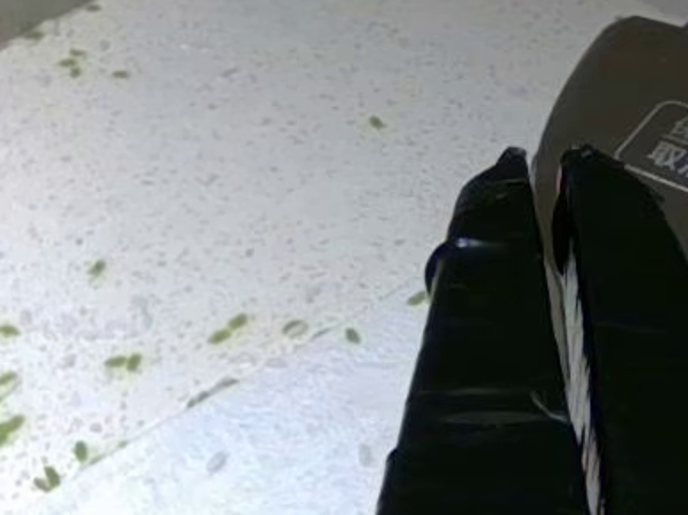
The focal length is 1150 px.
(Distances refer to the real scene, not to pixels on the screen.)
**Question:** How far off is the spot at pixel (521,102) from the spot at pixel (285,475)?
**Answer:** About 0.225 m.

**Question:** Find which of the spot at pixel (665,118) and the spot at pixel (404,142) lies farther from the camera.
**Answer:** The spot at pixel (404,142).

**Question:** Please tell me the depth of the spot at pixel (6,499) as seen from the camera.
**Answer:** About 0.397 m.

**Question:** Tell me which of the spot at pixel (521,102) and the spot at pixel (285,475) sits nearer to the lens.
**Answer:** The spot at pixel (285,475).

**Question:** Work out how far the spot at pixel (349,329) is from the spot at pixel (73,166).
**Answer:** About 0.168 m.

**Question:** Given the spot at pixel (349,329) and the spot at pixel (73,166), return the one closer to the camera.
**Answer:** The spot at pixel (349,329).

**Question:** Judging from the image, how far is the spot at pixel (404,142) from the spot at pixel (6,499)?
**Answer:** About 0.221 m.

